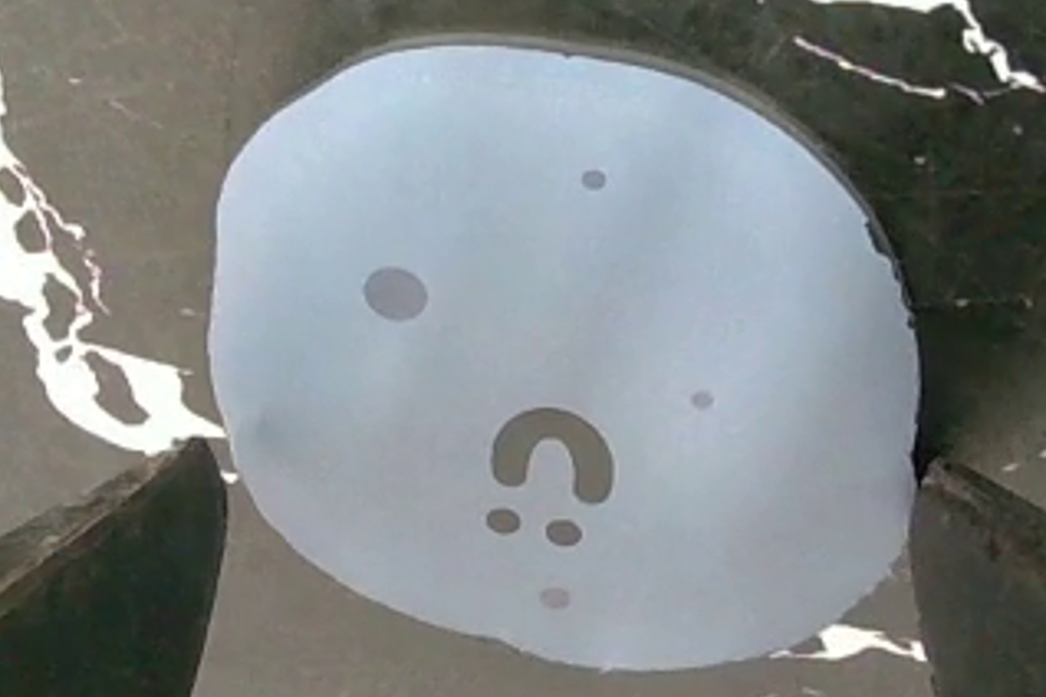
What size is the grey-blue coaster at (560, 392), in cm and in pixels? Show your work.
Real span ~ 7.9 cm
Opposite edges: (212, 329), (918, 379)
Span in the image = sqrt((918 - 212)**2 + (379 - 329)**2) = 708 px
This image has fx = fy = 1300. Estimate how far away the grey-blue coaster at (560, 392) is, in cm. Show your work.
Distance from the camera = focal length * real span / span in the image = 1300 * 7.9 / 708 = 14.5 cm
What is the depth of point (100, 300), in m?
0.151
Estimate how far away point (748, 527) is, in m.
0.153
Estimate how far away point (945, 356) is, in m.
0.140
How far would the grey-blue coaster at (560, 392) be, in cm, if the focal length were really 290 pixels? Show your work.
Distance from the camera = focal length * real span / span in the image = 290 * 7.9 / 708 = 3.2 cm
